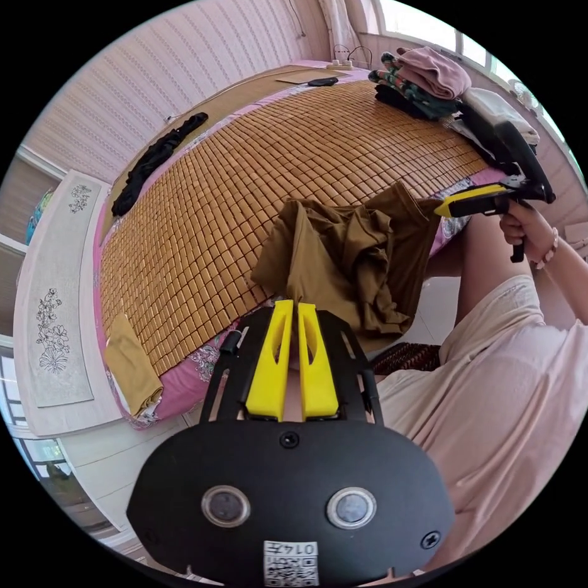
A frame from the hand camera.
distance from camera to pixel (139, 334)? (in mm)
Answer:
541 mm
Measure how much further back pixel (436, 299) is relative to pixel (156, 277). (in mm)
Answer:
350 mm
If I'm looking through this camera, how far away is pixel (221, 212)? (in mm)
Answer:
530 mm
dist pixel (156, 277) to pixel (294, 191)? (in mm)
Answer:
579 mm
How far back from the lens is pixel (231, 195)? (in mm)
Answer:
537 mm
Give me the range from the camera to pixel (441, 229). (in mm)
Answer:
385 mm
